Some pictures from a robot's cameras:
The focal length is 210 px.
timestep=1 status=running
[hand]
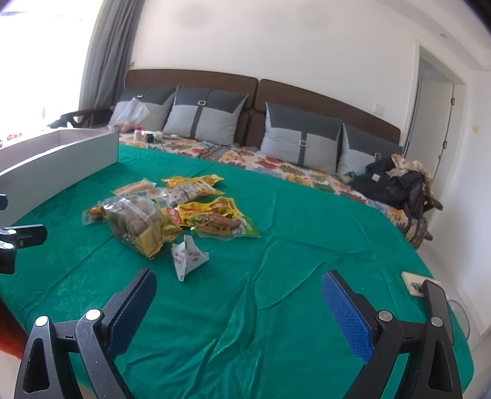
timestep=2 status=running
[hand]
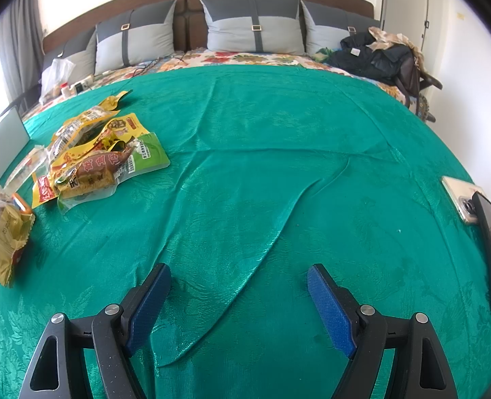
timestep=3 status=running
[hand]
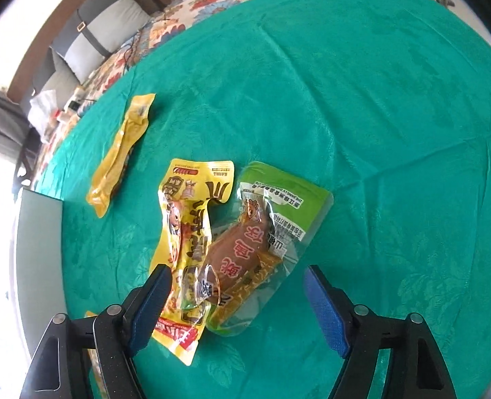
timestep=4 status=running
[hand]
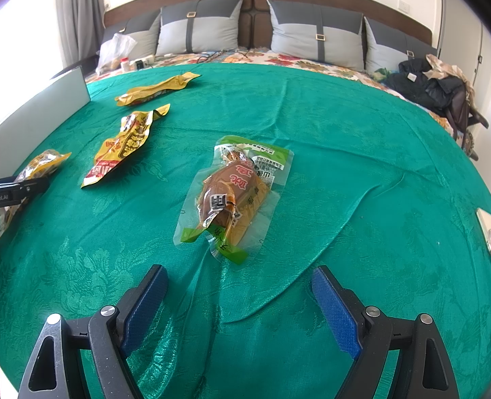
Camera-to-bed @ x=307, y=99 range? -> The camera depth at the bed @ x=307, y=99 is 0.29 meters.
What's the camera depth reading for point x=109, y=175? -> Measured from the camera, point x=109, y=175 is 0.17 meters away.
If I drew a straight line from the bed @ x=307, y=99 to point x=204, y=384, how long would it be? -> The actual distance between the bed @ x=307, y=99 and point x=204, y=384 is close to 0.36 meters.
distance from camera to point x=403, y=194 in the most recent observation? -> The depth of point x=403, y=194 in the most recent observation is 0.16 meters.
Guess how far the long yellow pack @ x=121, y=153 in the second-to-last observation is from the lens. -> Seen from the camera, the long yellow pack @ x=121, y=153 in the second-to-last observation lies at a depth of 0.21 meters.
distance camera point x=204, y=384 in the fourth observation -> The range from the camera to point x=204, y=384 in the fourth observation is 0.07 meters.
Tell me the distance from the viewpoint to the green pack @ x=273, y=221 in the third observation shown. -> The distance between the lens and the green pack @ x=273, y=221 in the third observation shown is 0.12 meters.
